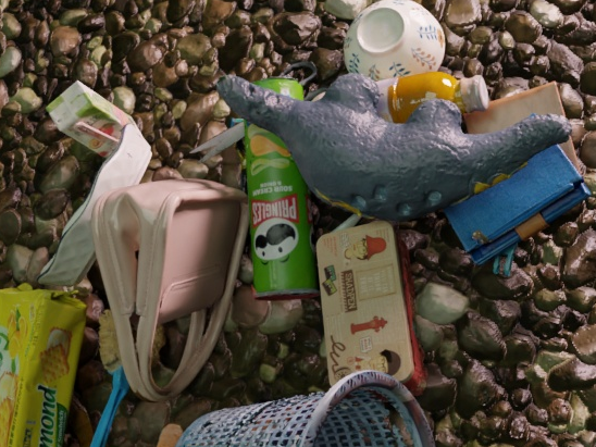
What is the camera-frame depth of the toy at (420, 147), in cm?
99.2
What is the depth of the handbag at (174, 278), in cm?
103.7
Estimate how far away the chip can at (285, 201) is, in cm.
107.0
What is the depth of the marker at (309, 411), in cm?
102.8
